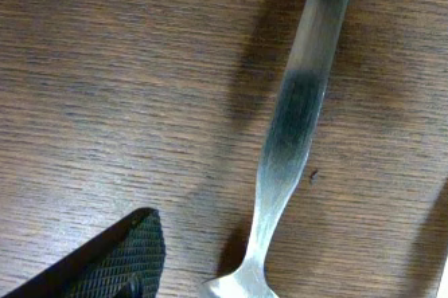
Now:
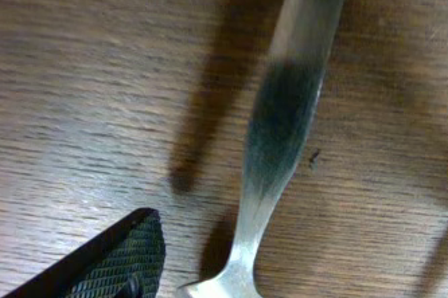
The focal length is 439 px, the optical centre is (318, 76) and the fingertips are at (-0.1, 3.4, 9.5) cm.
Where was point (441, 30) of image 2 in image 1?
[412, 74]
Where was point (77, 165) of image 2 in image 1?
[121, 181]
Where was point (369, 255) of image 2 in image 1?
[360, 258]
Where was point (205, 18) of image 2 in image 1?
[228, 65]
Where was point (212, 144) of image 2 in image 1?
[231, 164]
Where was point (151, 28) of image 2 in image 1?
[186, 73]
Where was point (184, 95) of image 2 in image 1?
[210, 125]
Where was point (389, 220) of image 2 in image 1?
[376, 228]
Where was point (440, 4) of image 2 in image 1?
[410, 54]
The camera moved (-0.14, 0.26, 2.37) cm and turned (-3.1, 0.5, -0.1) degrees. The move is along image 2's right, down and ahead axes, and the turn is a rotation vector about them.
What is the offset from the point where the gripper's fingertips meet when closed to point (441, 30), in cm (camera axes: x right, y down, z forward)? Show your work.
In image 1: (412, 74)
Lens distortion: small
With the camera's turn undone = (412, 74) rotated by (3.1, -0.5, 0.1) degrees = (408, 50)
Parallax in x = 408 − 441 = -33 px
Pixels from centre = 408 − 318 = 90 px
Depth = (focal length × move right − pixels from centre × move ahead) / parallax = (439 × (-0.14) − 90 × 2.37) / (-33) = (-61.46 − 213.3) / (-33) = -274.76 / (-33) = 8.3 cm
Right of the camera = (x − centre x) × depth / focal length = (441 − 318) × 8.3 / 439 = 2.3 cm
Down from the camera = (y − centre y) × depth / focal length = (30 − 76) × 8.3 / 439 = -0.9 cm
From the fingertips = (right, down, depth) − fingertips = (2.3, -0.9, 8.3) − (-0.1, 3.4, 9.5) = (2.4, -4.3, -1.2) cm
Would closing now pinch that exact spot? no
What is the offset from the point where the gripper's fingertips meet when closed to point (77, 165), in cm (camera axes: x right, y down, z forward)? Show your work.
In image 1: (121, 181)
Lens distortion: small
With the camera's turn undone = (121, 181) rotated by (3.1, -0.5, 0.1) degrees = (118, 156)
Parallax in x = 118 − 77 = 41 px
Pixels from centre = 118 − 318 = -200 px
Depth = (focal length × move right − pixels from centre × move ahead) / parallax = (439 × (-0.14) − (-200) × 2.37) / 41 = (-61.46 − (-474)) / 41 = 412.54 / 41 = 10.1 cm
Right of the camera = (x − centre x) × depth / focal length = (77 − 318) × 10.1 / 439 = -5.5 cm
Down from the camera = (y − centre y) × depth / focal length = (165 − 76) × 10.1 / 439 = 2.0 cm
From the fingertips = (right, down, depth) − fingertips = (-5.5, 2.0, 10.1) − (-0.1, 3.4, 9.5) = (-5.4, -1.4, 0.6) cm
Would closing now pinch that exact spot? no
